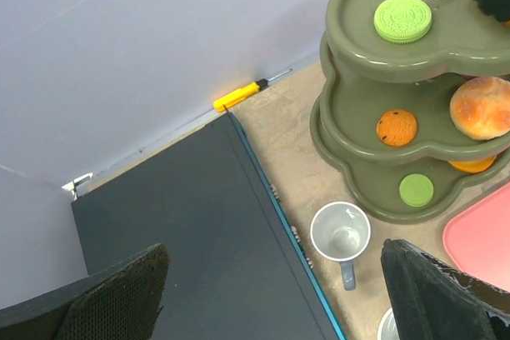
### Pushing the bun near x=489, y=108 leftward: does that bring it nearer the image centre? Format: JSON
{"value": "yes"}

### Where should a robot be, right or left of the bun, to pull it away from the side edge of the picture it's nearest? Format: JSON
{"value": "left"}

### After a quarter turn clockwise of the image, which of the green round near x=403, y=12 or the bun lies closer to the left edge? Format: JSON
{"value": "the bun"}

### Holding the gripper still, which way must the green round be shifted, left or right as the camera sees it, to end up at the gripper? Format: JSON
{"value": "left"}

### Suppose a haze effect is added that grows stronger toward the bottom of the picture; which of the bun or the green round looks hazier? Format: JSON
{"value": "the bun"}

